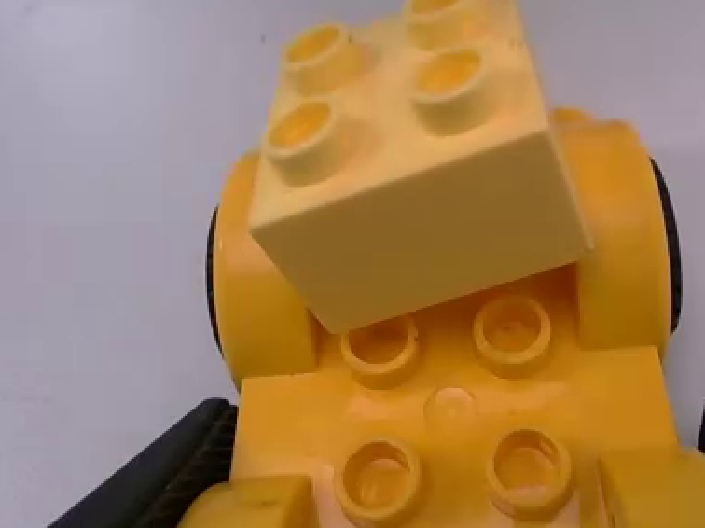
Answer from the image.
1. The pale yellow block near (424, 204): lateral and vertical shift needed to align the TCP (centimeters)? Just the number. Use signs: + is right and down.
-0.5, -3.7
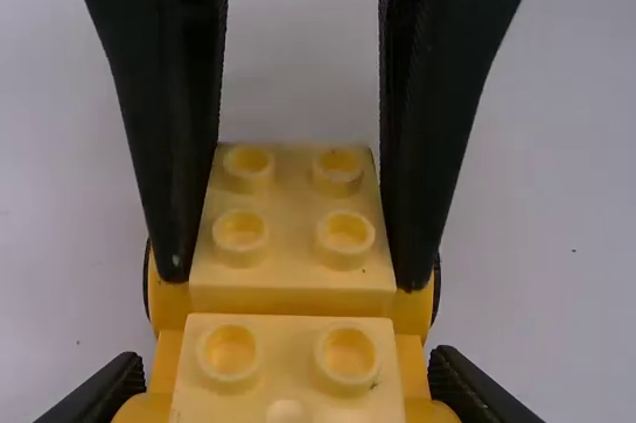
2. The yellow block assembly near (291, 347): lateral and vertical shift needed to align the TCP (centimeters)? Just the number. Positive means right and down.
0.1, -2.5
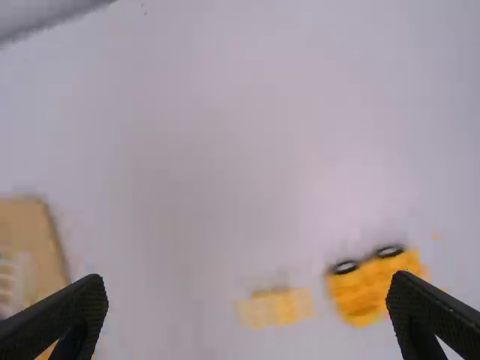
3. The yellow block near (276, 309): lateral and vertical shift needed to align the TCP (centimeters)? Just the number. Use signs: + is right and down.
3.3, 19.8
